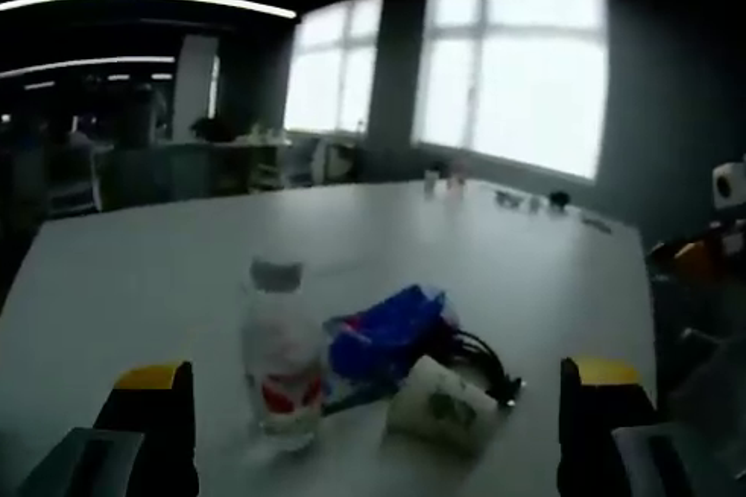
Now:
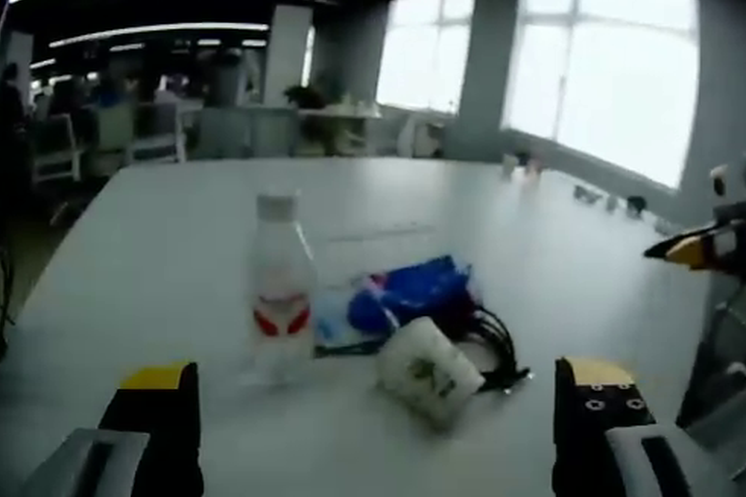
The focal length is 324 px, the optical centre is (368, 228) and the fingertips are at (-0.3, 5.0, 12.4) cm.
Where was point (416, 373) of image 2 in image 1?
[435, 410]
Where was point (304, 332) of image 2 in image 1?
[317, 399]
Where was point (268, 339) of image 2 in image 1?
[282, 415]
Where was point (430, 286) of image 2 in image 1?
[408, 320]
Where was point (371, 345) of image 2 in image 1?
[369, 391]
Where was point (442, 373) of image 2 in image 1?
[460, 404]
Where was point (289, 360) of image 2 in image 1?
[301, 428]
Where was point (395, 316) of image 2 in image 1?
[387, 359]
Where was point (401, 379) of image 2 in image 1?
[420, 419]
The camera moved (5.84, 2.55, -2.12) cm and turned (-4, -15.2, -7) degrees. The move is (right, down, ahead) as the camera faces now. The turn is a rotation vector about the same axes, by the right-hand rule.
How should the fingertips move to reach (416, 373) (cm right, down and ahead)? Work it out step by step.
Match in image 1: (435, 410)
Lens distortion: noticeable, but triangulation still works here
With the camera's turn undone = (435, 410) rotated by (4, 15.2, 7) degrees = (504, 408)
Shift in x = 504 - 416 = 88 px
Pixels from centre = 504 - 368 = 136 px
Depth = (focal length * move right - pixels from centre * move ahead) / shift = (324 * 5.84 - 136 * (-2.12)) / 88 = (1892.16 - (-288.32)) / 88 = 2180.48 / 88 = 24.8 cm
Right of the camera ~ 4.0 cm
Down from the camera ~ 12.0 cm
Offset = (right, down, depth) - fingertips = (4.0, 12.0, 24.8) - (-0.3, 5.0, 12.4) = (4.3, 7.0, 12.4) cm
Between the fingers? no
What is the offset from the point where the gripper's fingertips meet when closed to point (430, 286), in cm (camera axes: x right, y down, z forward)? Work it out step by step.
Match in image 1: (408, 320)
Lens distortion: small
With the camera's turn undone = (408, 320) rotated by (4, 15.2, 7) degrees = (487, 311)
Shift in x = 487 - 430 = 57 px
Pixels from centre = 487 - 368 = 119 px
Depth = (focal length * move right - pixels from centre * move ahead) / shift = (324 * 5.84 - 119 * (-2.12)) / 57 = (1892.16 - (-252.28)) / 57 = 2144.44 / 57 = 37.6 cm
Right of the camera ~ 7.4 cm
Down from the camera ~ 6.9 cm
Offset = (right, down, depth) - fingertips = (7.4, 6.9, 37.6) - (-0.3, 5.0, 12.4) = (7.7, 1.9, 25.2) cm
Between the fingers? no
